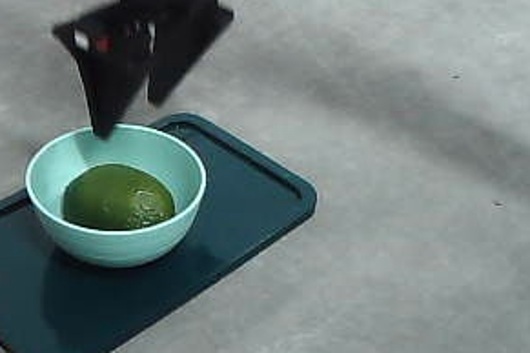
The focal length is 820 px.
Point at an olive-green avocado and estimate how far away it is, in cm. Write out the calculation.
Location: (115, 197)
Edge pixels: (64, 197), (172, 197)
Apparent size = 172 - 64 = 108 px
Physical size: about 7.4 cm
Depth = focal length * physical size / apparent size = 820 * 7.4 / 108 = 56.2 cm
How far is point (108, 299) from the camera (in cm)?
55.2
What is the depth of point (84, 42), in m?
0.55
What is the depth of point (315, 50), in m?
0.80
